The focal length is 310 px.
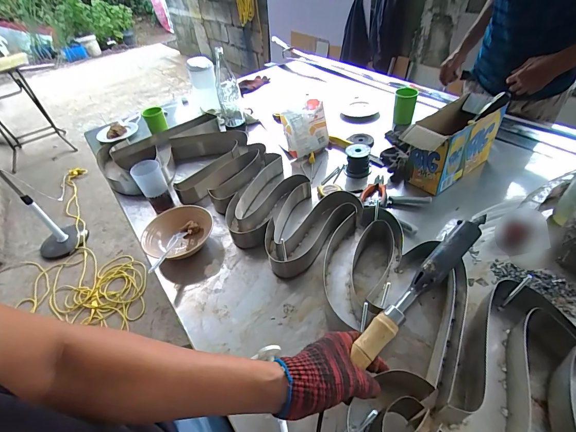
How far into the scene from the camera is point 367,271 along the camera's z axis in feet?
2.134

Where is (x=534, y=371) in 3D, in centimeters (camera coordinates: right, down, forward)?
(38.9, 24.5, 48.7)

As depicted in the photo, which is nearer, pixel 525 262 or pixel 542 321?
pixel 542 321

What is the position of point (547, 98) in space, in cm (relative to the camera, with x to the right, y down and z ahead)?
(85.4, -38.6, 101.5)

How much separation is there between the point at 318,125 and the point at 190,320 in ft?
2.220

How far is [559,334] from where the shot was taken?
483 millimetres

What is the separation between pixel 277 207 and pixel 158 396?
56.0 centimetres

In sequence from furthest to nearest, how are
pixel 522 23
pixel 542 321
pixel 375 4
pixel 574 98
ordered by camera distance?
pixel 375 4 > pixel 574 98 > pixel 522 23 > pixel 542 321

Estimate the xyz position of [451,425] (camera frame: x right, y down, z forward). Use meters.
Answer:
(0.214, 0.273, 0.403)

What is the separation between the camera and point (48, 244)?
2104mm

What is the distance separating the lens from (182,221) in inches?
30.43

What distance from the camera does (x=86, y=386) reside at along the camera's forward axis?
297 mm

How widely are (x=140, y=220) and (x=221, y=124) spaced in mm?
519

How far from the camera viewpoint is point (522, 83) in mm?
965

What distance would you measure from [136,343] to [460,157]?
79.4 cm

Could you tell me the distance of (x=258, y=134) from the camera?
116.0cm

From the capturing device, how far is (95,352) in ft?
1.015

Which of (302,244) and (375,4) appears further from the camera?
(375,4)

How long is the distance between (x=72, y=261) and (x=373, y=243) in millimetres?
1829

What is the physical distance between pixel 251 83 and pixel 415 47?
1.249 m

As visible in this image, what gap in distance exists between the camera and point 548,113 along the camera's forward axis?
3.471 ft

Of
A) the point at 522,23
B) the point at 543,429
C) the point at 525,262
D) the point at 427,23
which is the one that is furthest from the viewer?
the point at 427,23

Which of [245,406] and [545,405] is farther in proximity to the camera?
[545,405]
